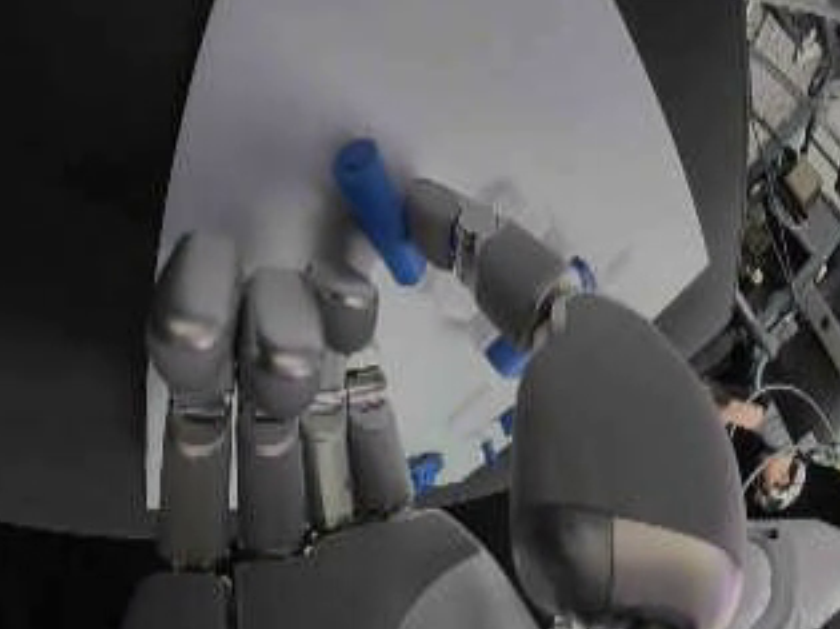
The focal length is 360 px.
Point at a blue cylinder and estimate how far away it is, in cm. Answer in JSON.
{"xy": [361, 177], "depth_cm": 9.8}
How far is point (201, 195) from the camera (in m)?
0.10
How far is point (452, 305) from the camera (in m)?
0.17
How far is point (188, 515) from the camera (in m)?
0.07
